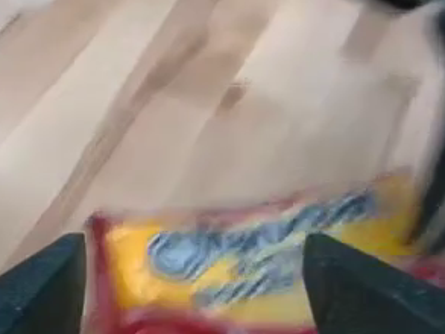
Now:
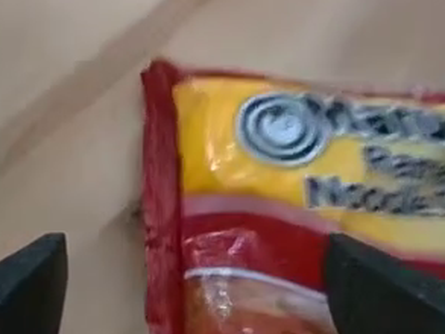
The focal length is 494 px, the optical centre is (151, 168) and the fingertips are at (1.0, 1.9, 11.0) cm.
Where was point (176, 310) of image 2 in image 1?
out of view
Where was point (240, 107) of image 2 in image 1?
[147, 244]
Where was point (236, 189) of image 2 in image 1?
[151, 302]
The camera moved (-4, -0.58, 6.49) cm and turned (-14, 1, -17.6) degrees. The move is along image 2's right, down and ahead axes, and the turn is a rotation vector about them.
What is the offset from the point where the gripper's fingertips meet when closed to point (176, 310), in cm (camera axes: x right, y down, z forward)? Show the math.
Match in image 1: out of view, so can't triangulate
Depth by eye ≈ 13.2 cm
Right of the camera = (x - centre x) · depth / focal length = (176 - 151) · 13.2 / 494 = 0.7 cm
Down from the camera = (y - centre y) · depth / focal length = (310 - 168) · 13.2 / 494 = 3.8 cm
Offset = (right, down, depth) - fingertips = (0.7, 3.8, 13.2) - (1.0, 1.9, 11.0) = (-0.3, 1.9, 2.2) cm
Between the fingers? no
